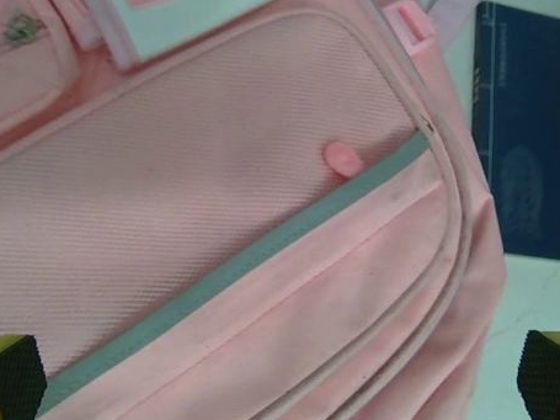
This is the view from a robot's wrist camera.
Suppose the dark blue book is slid to the left in the camera's view while the gripper stays still. Relative to the gripper, is the dark blue book moving toward it or away from it?
[a] away from it
[b] toward it
b

Should a person facing the camera turn right to look at the dark blue book?
[a] yes
[b] no
b

